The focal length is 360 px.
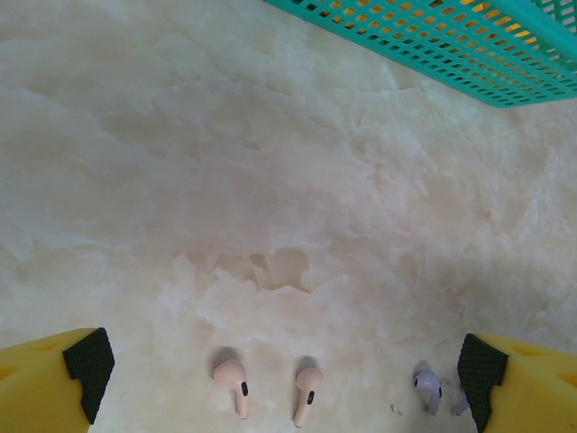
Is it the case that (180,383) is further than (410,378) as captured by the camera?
No

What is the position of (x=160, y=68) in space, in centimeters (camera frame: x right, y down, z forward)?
(-6.9, -8.5, 19.7)

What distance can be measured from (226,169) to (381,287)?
0.446 feet

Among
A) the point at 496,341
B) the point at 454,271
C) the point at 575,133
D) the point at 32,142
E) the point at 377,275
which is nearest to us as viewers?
the point at 496,341

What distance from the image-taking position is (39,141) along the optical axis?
6.49 inches

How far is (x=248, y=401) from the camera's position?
19.4 centimetres

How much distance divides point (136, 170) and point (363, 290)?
162 mm

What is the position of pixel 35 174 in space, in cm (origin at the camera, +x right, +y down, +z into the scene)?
(-11.4, -2.1, 16.2)

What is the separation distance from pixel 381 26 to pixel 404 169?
104 millimetres

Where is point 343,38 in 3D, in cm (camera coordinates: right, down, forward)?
(4.7, -13.8, 26.8)

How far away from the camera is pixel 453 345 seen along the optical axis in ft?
0.910

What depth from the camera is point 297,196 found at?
0.749ft

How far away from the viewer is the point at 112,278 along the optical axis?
0.561 feet

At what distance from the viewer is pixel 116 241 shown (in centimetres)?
17.5

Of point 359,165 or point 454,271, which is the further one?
point 454,271

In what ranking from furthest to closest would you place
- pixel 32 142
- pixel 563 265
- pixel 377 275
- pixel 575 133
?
pixel 575 133, pixel 563 265, pixel 377 275, pixel 32 142

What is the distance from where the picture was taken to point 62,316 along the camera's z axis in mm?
159

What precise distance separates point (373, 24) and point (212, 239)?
0.596 feet

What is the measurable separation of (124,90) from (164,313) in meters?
0.119

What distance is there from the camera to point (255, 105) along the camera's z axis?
22.3 centimetres

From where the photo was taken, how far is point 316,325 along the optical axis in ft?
0.727

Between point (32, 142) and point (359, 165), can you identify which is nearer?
point (32, 142)

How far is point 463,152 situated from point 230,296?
0.251 m
